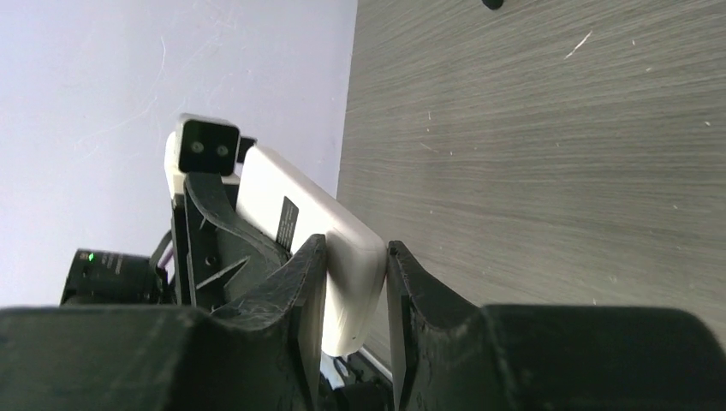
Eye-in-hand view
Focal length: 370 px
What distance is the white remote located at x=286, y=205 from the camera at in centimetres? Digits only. 17.6
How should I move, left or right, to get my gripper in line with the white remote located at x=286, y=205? left
